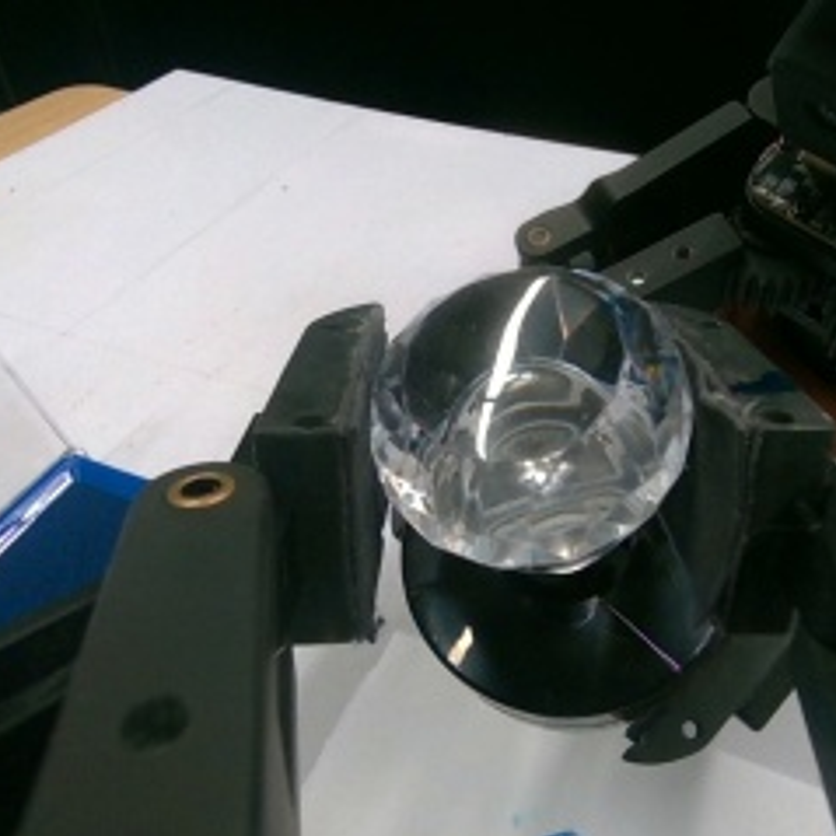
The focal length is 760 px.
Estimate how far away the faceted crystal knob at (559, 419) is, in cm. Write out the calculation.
Actual span ~ 3.6 cm
Edges: (376, 419), (690, 419)
Span in pixels = 690 - 376 = 314 px
Depth = focal length * actual span / span in pixels = 760 * 3.6 / 314 = 8.7 cm
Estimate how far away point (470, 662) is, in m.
0.123
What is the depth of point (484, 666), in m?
0.122
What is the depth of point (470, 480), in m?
0.085
